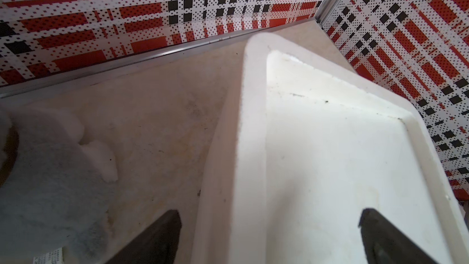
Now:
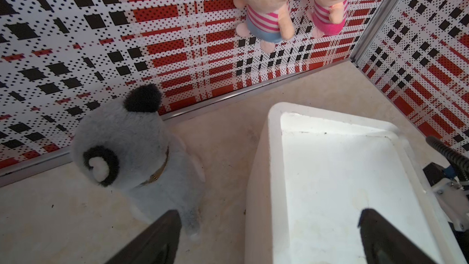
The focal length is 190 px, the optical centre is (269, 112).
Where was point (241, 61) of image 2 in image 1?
[175, 3]
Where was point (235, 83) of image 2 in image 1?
[168, 36]
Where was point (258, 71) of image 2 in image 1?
[203, 21]
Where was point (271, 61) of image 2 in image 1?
[220, 8]
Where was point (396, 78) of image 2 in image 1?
[360, 43]
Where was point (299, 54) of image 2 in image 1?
[257, 4]
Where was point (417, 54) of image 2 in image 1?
[386, 17]
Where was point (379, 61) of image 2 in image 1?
[345, 23]
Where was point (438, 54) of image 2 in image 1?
[406, 18]
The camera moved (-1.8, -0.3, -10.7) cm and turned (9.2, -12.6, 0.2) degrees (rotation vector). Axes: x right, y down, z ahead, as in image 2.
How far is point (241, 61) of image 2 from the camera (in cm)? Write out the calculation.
Same point in image 1: (175, 3)
Lens distortion: small, but non-square pixels can throw off triangulation
Depth by eye ≈ 53.9 cm
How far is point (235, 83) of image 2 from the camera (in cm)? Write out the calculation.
Same point in image 1: (168, 36)
Lens distortion: small, but non-square pixels can throw off triangulation
Depth by eye ≈ 59.8 cm
